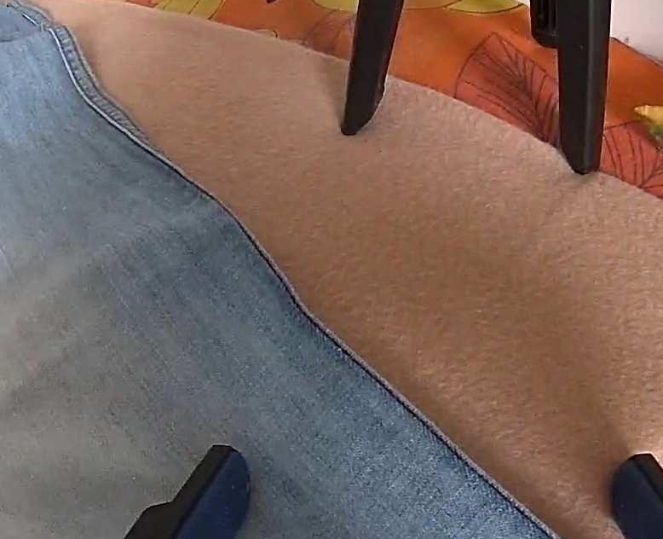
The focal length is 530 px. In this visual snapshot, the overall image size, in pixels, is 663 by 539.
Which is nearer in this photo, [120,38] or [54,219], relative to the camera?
[54,219]

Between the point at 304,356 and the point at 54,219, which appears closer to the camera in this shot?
the point at 304,356

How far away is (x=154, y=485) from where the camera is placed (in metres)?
0.123

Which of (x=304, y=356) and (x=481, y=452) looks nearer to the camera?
(x=481, y=452)

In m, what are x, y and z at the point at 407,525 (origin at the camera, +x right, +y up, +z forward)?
(0.015, -0.055, 0.104)

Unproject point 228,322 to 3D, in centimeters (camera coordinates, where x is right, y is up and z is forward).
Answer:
(-2.9, -1.4, 14.6)

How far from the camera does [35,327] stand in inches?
6.34

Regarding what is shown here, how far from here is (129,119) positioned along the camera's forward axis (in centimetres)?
21.5

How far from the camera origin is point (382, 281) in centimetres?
14.3

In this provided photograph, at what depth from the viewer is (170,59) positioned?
23.8 cm

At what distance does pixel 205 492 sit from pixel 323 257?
0.077 m

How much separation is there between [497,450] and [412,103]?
0.410 ft

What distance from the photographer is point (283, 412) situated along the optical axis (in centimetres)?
12.8

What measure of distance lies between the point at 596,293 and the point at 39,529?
0.171 metres

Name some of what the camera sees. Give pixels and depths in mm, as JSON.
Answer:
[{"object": "beige fleece blanket", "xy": [507, 290], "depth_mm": 134}, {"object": "pants", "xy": [100, 376], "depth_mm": 144}]

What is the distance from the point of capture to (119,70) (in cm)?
24.6

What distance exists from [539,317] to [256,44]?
0.178m

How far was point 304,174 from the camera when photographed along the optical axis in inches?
6.80
